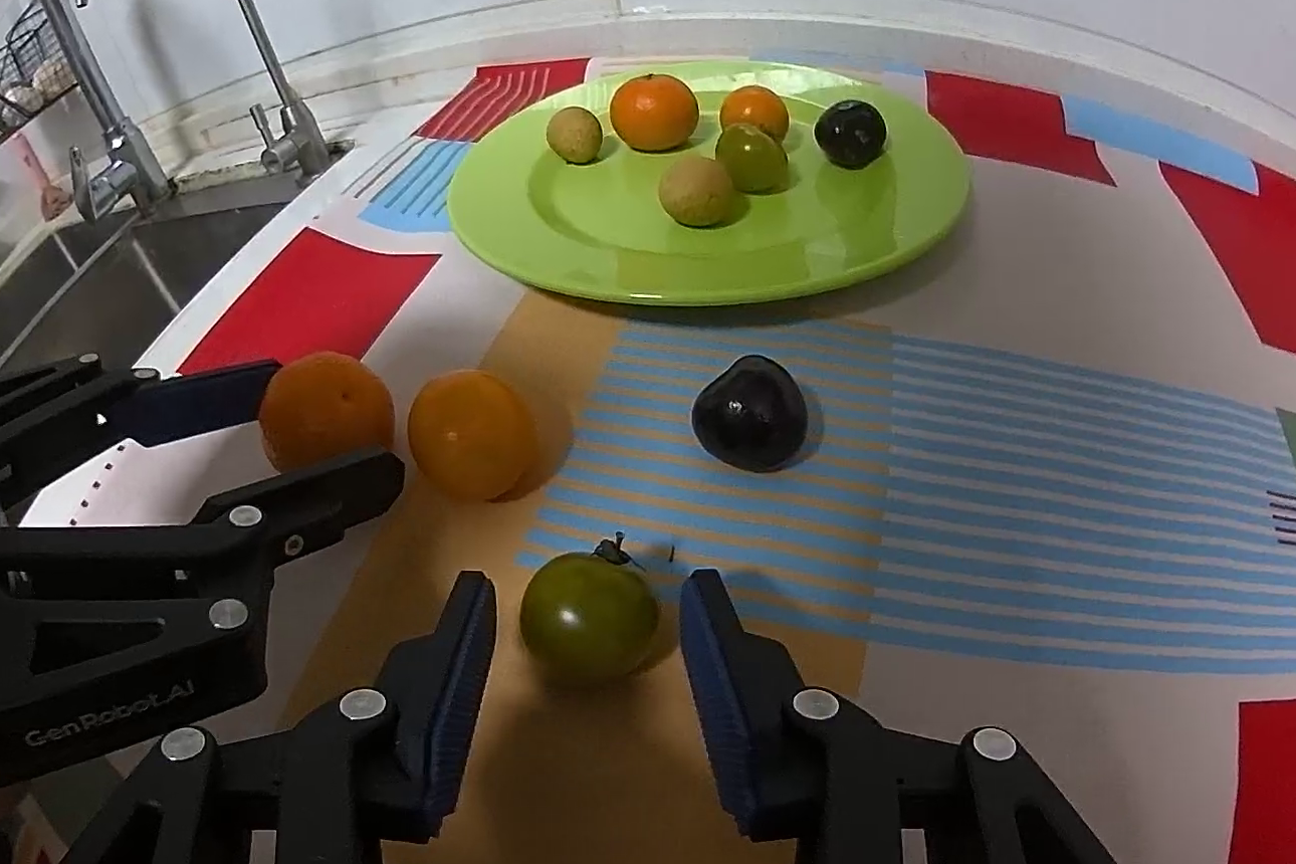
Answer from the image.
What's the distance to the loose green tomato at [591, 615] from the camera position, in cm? 11.1cm.
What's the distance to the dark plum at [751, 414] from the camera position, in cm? 13.8cm.
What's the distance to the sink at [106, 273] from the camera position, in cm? 44.7cm.
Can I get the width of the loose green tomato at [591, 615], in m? 0.028m.
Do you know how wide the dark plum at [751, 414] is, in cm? 2.7cm.
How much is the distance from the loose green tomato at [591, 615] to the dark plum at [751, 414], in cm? 5.9cm.
